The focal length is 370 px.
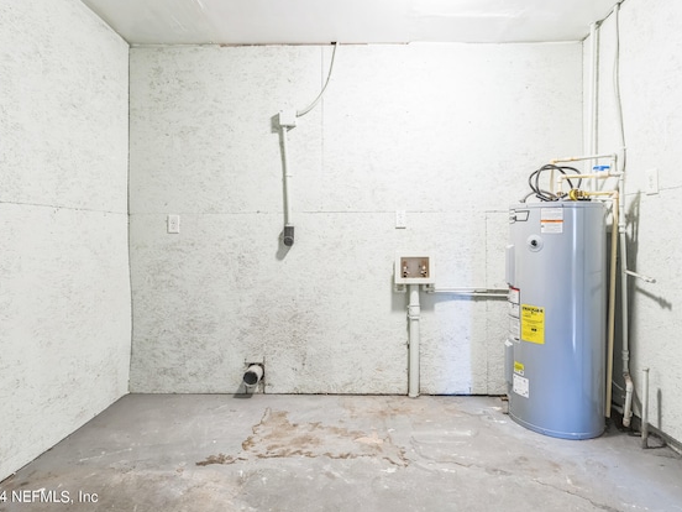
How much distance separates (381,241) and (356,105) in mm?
917

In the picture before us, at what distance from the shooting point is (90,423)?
2.12m

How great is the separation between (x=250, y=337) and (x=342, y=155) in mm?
1364

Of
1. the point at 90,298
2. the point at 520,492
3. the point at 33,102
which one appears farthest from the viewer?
the point at 90,298

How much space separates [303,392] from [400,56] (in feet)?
7.63

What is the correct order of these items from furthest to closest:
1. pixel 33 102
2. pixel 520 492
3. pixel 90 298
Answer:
pixel 90 298 > pixel 33 102 > pixel 520 492

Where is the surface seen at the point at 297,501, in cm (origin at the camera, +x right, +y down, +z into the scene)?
(-17, 96, 144)

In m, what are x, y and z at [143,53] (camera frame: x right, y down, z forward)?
(-1.31, -1.34, 2.51)

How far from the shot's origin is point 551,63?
2330mm

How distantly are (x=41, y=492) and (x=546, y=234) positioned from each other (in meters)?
2.52

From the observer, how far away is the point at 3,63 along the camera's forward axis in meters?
1.65

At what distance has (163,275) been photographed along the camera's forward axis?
252 cm

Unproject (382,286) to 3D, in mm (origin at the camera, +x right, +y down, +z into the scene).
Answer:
(281, 202, 2445)

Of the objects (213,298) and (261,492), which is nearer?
(261,492)

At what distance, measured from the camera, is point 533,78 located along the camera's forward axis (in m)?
2.35

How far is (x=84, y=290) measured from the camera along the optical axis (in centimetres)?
212

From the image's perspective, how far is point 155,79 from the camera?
2.50m

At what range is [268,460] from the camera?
5.62ft

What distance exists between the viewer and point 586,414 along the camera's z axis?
1.82 m

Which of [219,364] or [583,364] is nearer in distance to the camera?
[583,364]

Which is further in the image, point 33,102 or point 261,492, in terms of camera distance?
point 33,102

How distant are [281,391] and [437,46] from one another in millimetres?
2511

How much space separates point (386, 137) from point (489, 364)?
165 cm
